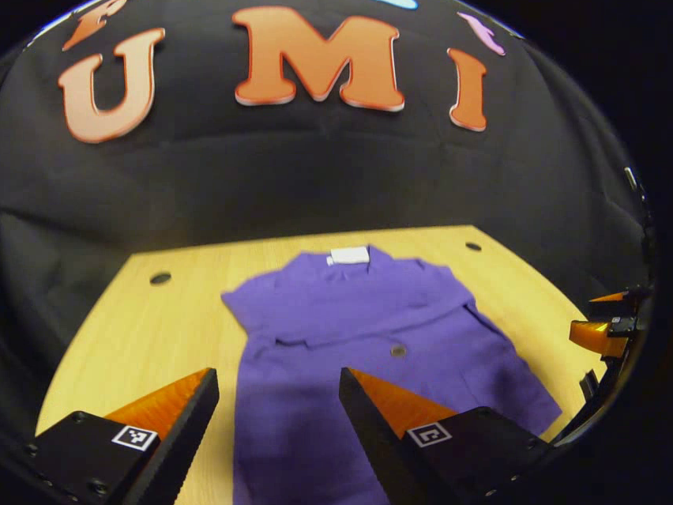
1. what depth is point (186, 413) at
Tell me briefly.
Around 71 mm.
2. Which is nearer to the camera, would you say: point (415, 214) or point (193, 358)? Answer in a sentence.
It's point (193, 358).
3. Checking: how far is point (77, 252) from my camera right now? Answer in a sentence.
I'd estimate 443 mm.
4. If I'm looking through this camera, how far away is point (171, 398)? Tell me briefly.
79 mm from the camera.
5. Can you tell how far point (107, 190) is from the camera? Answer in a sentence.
It's about 413 mm away.
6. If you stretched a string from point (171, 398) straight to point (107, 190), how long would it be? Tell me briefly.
637 mm or so.
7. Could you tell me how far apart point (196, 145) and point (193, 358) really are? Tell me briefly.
Looks like 493 mm.
